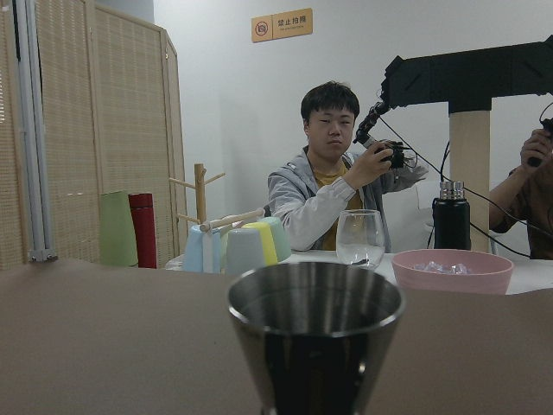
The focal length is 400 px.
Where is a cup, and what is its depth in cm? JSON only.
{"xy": [290, 347], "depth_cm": 17.6}
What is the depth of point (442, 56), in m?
1.032
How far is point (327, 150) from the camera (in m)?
1.326
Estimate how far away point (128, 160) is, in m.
1.708
